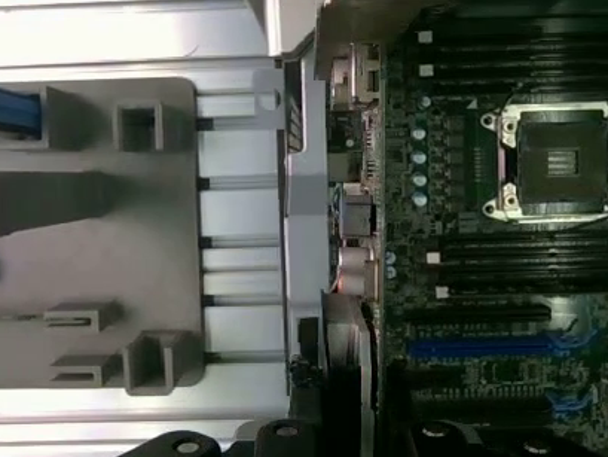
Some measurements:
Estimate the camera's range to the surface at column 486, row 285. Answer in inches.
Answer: It's 14.6 inches away.
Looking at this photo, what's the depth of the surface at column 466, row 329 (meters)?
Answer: It's about 0.376 meters away.
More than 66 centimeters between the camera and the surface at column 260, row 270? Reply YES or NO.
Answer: NO.
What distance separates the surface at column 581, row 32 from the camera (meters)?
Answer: About 0.353 meters from the camera.
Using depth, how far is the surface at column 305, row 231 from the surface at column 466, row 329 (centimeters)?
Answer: The distance is about 19.4 centimeters.
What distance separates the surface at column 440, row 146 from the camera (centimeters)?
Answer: Estimated at 36.6 centimeters.
